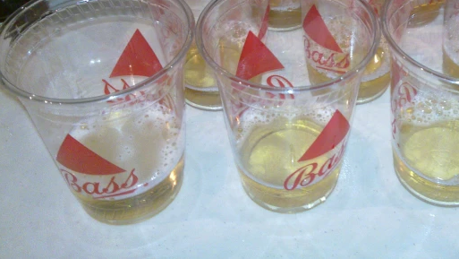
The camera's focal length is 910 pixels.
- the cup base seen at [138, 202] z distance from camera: 50 centimetres
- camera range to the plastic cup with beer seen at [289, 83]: 56 centimetres
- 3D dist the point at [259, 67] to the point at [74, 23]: 12 centimetres
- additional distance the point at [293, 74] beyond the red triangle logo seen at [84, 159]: 9 centimetres
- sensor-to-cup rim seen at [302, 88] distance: 45 centimetres
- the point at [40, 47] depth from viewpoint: 53 centimetres
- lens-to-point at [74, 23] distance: 55 centimetres
